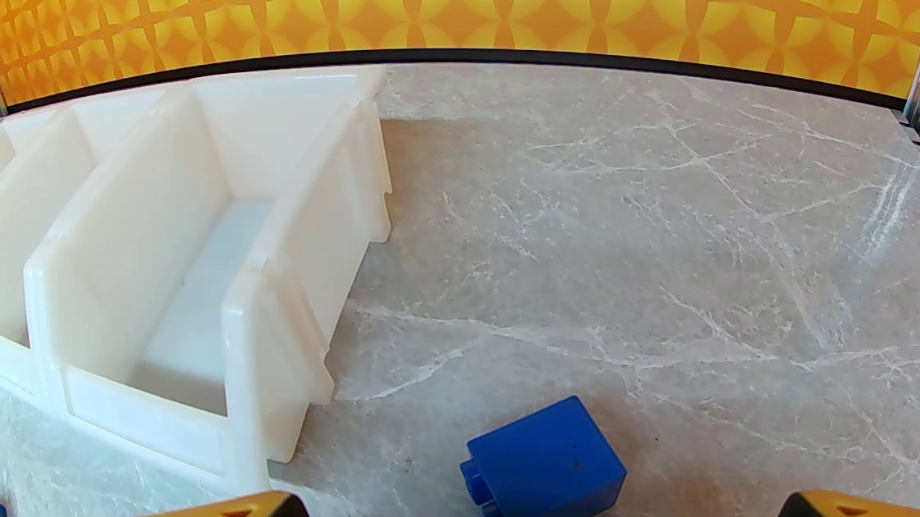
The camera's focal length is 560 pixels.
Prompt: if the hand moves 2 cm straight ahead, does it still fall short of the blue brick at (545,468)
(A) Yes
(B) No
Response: A

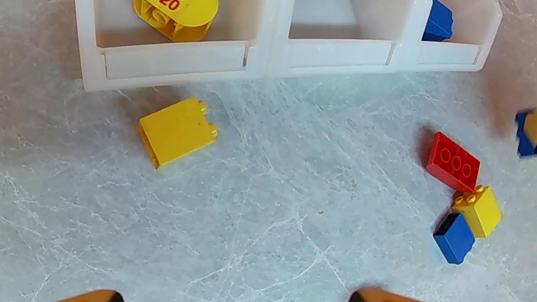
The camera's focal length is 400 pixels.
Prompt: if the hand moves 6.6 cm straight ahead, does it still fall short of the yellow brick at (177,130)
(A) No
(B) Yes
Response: B

